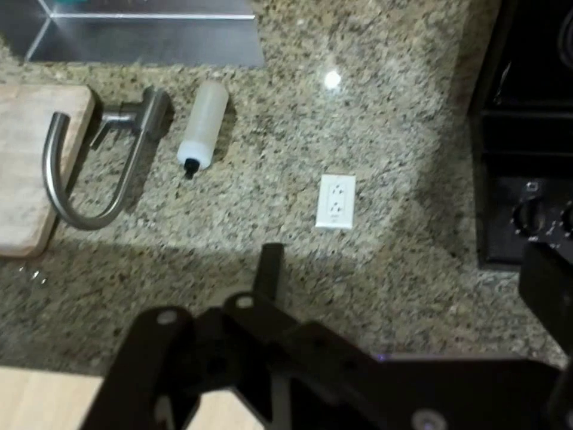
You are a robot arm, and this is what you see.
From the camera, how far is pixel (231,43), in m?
0.881 metres
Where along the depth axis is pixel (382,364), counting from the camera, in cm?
8.4 centimetres
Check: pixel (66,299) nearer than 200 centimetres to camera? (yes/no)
Yes
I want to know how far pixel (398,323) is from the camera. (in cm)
71.5 centimetres
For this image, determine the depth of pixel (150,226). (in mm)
868 millimetres
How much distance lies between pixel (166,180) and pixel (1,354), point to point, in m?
0.412 metres
